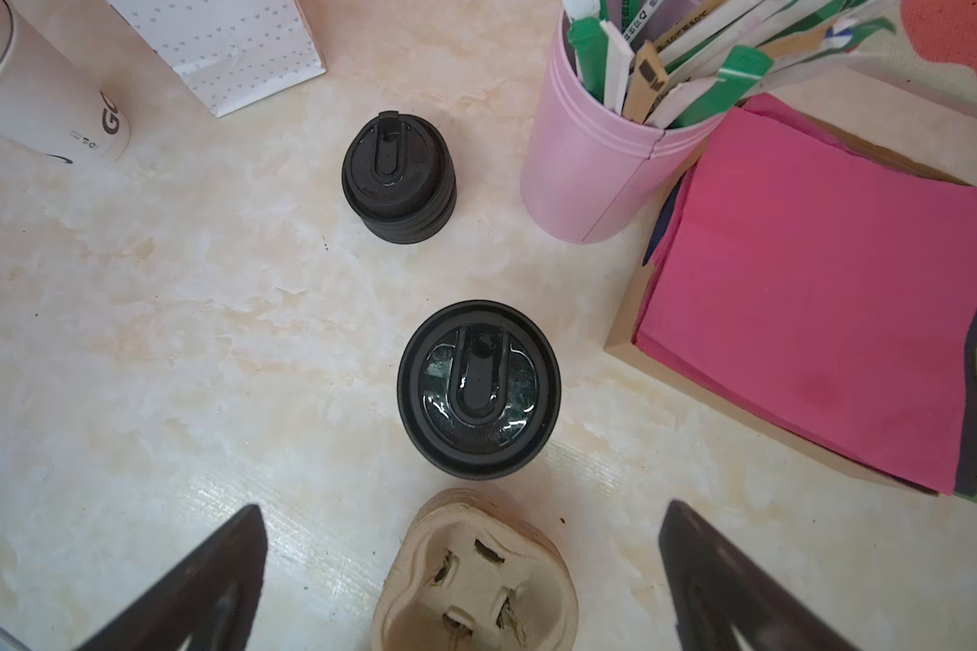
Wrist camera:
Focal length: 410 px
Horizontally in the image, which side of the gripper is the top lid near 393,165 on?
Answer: left
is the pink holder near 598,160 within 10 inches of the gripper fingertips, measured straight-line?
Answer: yes
